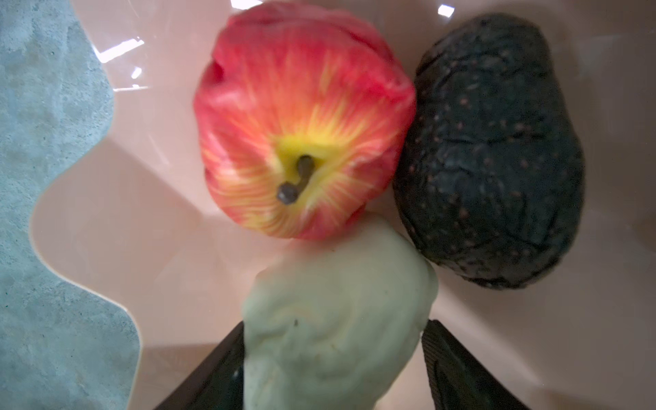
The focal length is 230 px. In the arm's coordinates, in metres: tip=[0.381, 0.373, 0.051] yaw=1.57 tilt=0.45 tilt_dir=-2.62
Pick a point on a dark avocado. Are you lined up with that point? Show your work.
Dark avocado: pixel (488, 180)
Where the gripper would land: (334, 333)
Gap right in the image ≈ 0.046 m
Gap up in the image ≈ 0.058 m
Image right, in the arm's axes = (cos(yaw), sin(yaw)) = (cos(1.57), sin(1.57)) = (0.001, 1.000)
Image up, in the arm's axes = (-sin(yaw), cos(yaw)) = (-1.000, 0.001)
Move = gap right × image right + gap up × image up = 0.046 × (0.001, 1.000) + 0.058 × (-1.000, 0.001) = (-0.058, 0.046) m
Goal = tip + move = (0.381, 0.373) + (-0.058, 0.046) = (0.323, 0.419) m
Distance to move = √((-0.058)² + 0.046²) = 0.074 m
Lined up (within 0.02 m)? 0.074 ≥ 0.02, so no
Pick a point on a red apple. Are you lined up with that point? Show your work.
Red apple: pixel (306, 104)
Where the gripper would land: (334, 333)
Gap right in the image ≈ 0.004 m
Gap up in the image ≈ 0.074 m
Image right, in the arm's axes = (cos(yaw), sin(yaw)) = (cos(1.57), sin(1.57)) = (0.001, 1.000)
Image up, in the arm's axes = (-sin(yaw), cos(yaw)) = (-1.000, 0.001)
Move = gap right × image right + gap up × image up = 0.004 × (0.001, 1.000) + 0.074 × (-1.000, 0.001) = (-0.074, 0.004) m
Goal = tip + move = (0.381, 0.373) + (-0.074, 0.004) = (0.307, 0.377) m
Distance to move = √((-0.074)² + 0.004²) = 0.074 m
Lined up (within 0.02 m)? 0.074 ≥ 0.02, so no
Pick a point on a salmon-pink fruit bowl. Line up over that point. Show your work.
Salmon-pink fruit bowl: pixel (131, 231)
Where the gripper would land: (334, 333)
Gap right in the image ≈ -0.091 m
Gap up in the image ≈ 0.038 m
Image right, in the arm's axes = (cos(yaw), sin(yaw)) = (cos(1.57), sin(1.57)) = (0.001, 1.000)
Image up, in the arm's axes = (-sin(yaw), cos(yaw)) = (-1.000, 0.001)
Move = gap right × image right + gap up × image up = -0.091 × (0.001, 1.000) + 0.038 × (-1.000, 0.001) = (-0.038, -0.091) m
Goal = tip + move = (0.381, 0.373) + (-0.038, -0.091) = (0.343, 0.282) m
Distance to move = √((-0.038)² + (-0.091)²) = 0.099 m
Already lined up (within 0.02 m)? 0.099 ≥ 0.02, so no
